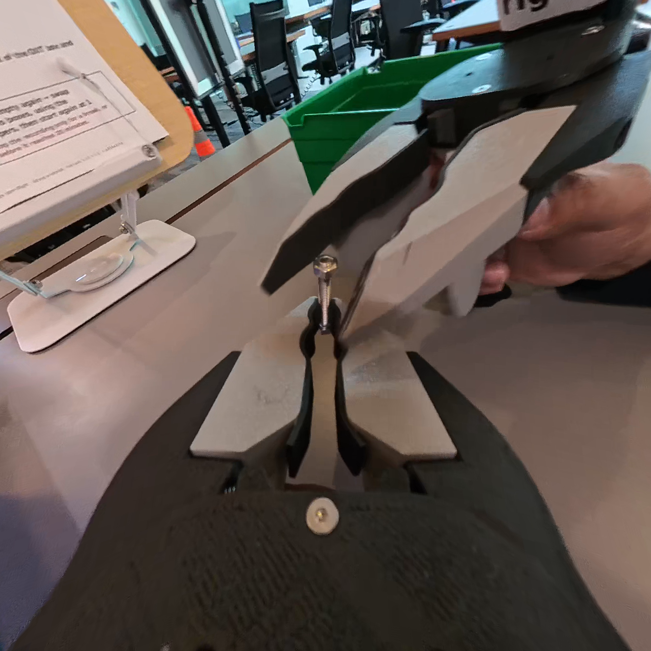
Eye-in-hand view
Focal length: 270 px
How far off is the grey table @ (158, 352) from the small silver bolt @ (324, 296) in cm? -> 21.3 cm
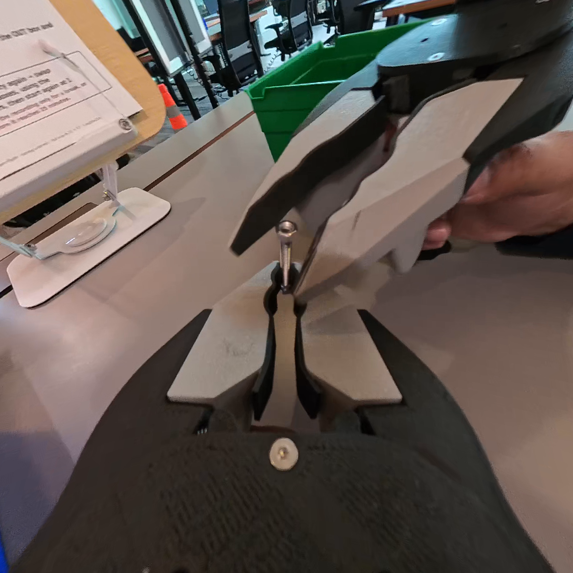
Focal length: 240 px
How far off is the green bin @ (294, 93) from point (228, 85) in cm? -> 298.2 cm
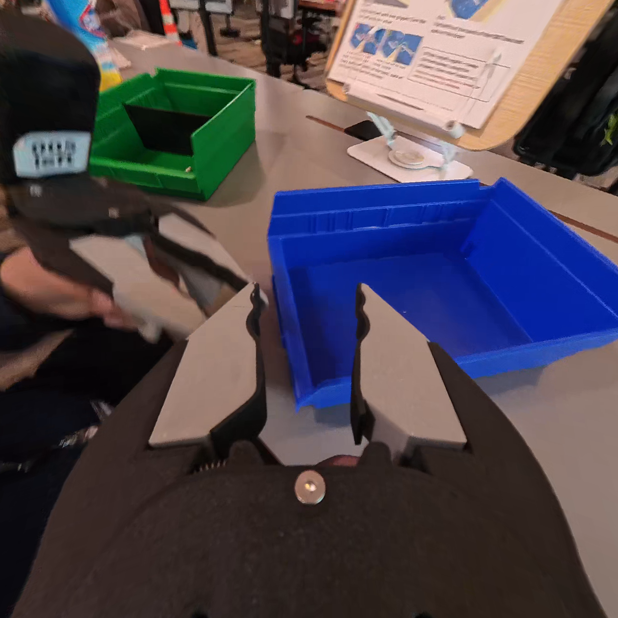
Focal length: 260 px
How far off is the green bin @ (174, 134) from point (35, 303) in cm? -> 43.9 cm
